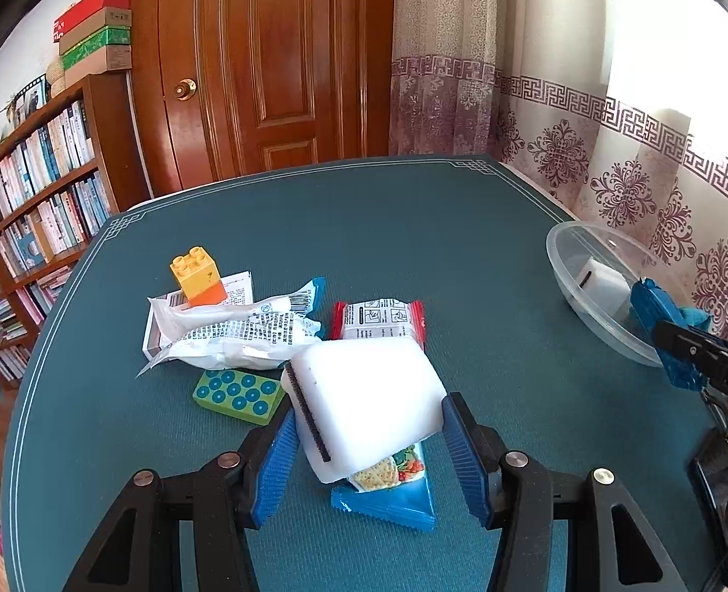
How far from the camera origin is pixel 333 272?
29.3cm

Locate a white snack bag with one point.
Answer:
(238,335)

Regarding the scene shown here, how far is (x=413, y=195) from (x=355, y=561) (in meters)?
0.41

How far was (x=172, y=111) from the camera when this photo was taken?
71.5 cm

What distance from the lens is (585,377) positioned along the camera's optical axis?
198mm

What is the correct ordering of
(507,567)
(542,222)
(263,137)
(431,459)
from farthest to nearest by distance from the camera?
(263,137) → (542,222) → (431,459) → (507,567)

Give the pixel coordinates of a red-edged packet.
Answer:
(379, 320)

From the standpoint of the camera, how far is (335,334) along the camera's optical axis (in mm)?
225

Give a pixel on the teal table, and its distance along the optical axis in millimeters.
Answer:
(424,227), 354 millimeters

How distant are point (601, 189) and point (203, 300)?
0.53 m

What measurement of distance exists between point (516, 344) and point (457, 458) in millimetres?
165

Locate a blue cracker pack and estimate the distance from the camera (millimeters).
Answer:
[388, 493], 137 millimeters

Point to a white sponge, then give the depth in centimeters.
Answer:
[368,398], 10.1 centimeters

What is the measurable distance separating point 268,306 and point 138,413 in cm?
14.1

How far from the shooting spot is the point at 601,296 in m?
0.22

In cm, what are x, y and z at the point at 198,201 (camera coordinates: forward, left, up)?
(43.2, 26.6, 15.5)

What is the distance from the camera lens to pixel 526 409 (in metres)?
0.18

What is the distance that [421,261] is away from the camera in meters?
0.30

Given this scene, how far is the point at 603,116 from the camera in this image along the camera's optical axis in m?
0.29

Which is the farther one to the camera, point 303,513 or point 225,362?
point 225,362

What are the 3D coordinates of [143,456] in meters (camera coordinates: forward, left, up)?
(0.156, 0.159, -0.109)

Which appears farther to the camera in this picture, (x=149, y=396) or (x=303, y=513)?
(x=149, y=396)
